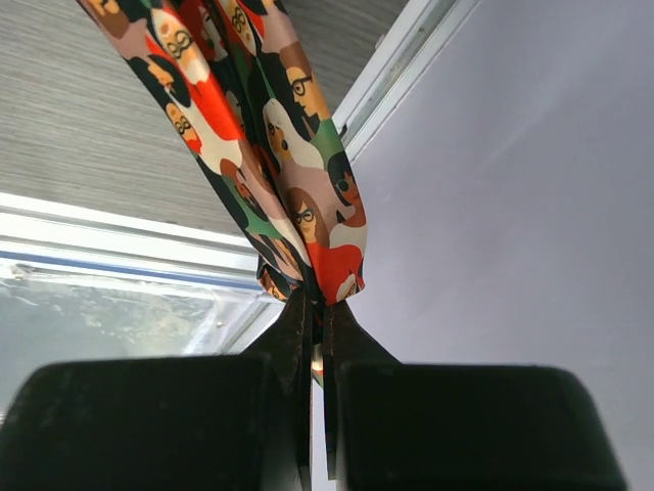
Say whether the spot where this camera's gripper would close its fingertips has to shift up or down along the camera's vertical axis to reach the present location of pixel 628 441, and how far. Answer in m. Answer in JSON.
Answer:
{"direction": "down", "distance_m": 0.037}

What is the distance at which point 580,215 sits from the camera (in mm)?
133

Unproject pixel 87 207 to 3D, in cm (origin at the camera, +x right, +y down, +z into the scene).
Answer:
(-13.4, -2.1, 22.1)

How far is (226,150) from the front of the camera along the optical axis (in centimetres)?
11.4

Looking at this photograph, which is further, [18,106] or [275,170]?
[18,106]

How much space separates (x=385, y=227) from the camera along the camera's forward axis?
0.759 feet

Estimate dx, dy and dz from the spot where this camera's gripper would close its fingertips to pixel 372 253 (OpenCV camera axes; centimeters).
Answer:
(2.9, -1.3, 9.3)

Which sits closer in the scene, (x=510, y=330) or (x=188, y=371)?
(x=188, y=371)

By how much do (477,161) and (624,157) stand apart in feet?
0.20

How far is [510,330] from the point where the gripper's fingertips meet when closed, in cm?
7.3

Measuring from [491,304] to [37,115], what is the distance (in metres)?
0.21

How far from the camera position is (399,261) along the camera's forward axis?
0.712ft

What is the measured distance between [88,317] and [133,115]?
8.65 inches

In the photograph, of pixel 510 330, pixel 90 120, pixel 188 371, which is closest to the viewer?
pixel 188 371

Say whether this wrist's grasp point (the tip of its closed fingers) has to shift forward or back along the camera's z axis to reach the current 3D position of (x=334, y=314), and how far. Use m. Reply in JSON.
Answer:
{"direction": "back", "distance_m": 0.040}

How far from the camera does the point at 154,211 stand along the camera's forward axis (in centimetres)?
23.2

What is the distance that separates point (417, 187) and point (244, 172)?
0.390ft

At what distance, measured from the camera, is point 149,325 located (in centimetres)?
35.4

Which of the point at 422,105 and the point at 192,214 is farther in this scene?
the point at 192,214

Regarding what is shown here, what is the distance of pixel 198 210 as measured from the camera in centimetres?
23.6

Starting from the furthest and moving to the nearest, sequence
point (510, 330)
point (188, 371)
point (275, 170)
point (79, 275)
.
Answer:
point (79, 275)
point (510, 330)
point (275, 170)
point (188, 371)

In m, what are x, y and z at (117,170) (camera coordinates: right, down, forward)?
(-0.107, -0.038, 0.202)

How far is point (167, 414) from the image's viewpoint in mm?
32

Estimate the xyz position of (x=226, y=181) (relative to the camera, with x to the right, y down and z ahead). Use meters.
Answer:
(-0.031, -0.020, 0.123)

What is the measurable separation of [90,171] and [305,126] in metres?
0.14

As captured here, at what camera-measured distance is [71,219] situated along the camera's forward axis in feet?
0.75

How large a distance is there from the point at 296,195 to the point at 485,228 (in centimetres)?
9.0
